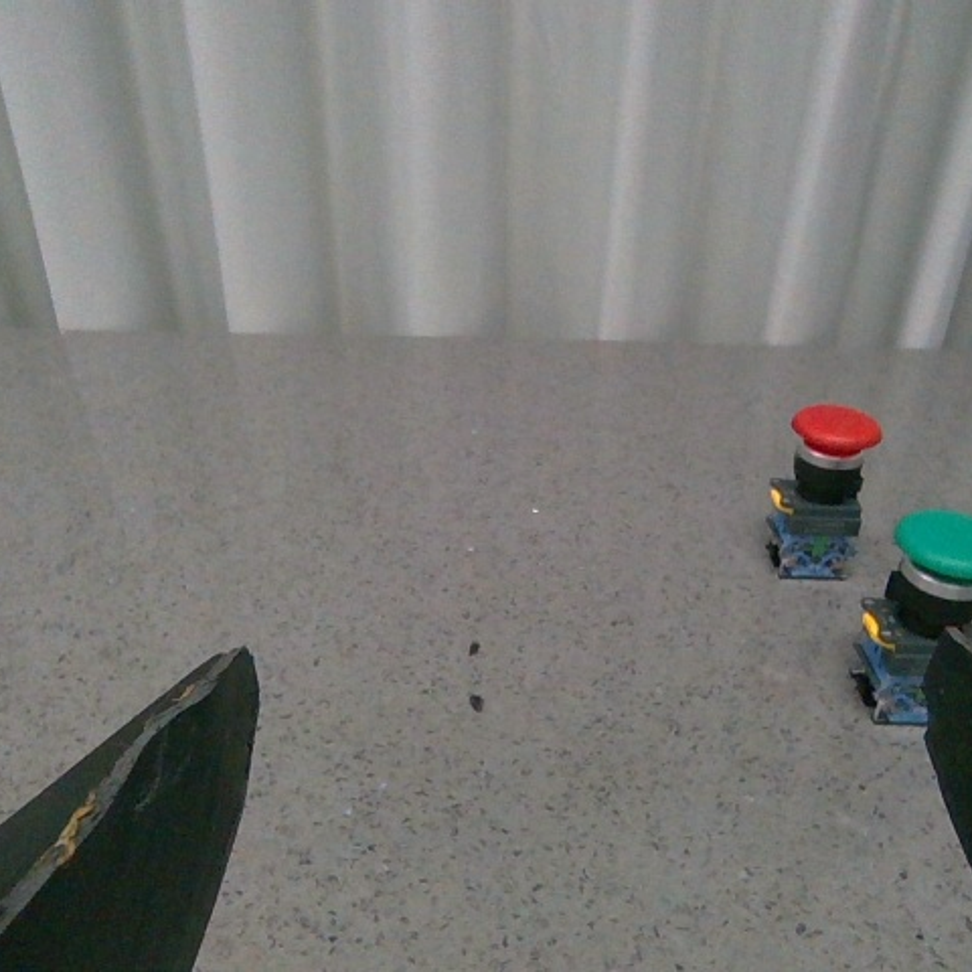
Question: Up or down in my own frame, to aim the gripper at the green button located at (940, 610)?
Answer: Move down.

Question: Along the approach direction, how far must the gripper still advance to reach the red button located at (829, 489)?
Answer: Still 23.8 centimetres.

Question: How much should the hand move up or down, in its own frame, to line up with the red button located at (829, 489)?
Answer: It's 10.8 centimetres down in the gripper's frame.

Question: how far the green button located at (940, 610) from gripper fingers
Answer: 22.4 centimetres in a straight line.

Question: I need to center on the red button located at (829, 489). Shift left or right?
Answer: Right, I think.

